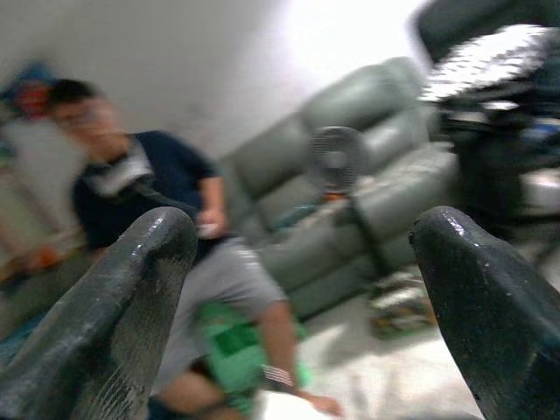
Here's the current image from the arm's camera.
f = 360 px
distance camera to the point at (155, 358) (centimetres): 7.8
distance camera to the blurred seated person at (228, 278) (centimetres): 100.1
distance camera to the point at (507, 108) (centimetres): 94.0
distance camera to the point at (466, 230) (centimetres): 8.1
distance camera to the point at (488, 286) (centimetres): 6.8
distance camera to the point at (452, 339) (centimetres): 8.2
